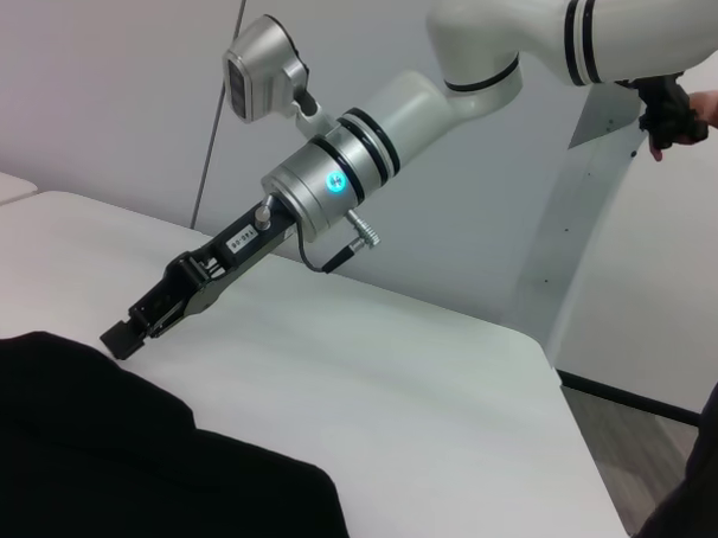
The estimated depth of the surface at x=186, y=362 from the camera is 51.7 cm.
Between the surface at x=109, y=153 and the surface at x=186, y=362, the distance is 38.8 cm.
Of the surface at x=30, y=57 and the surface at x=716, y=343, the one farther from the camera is the surface at x=716, y=343.
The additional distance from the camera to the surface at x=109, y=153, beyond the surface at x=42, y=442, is 44.1 cm.
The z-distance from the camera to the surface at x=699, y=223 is 235.6 cm.
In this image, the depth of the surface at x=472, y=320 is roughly 80.1 cm.
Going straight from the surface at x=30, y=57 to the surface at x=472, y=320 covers 56.1 cm.
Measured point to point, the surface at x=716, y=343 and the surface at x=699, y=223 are 44.2 cm apart.
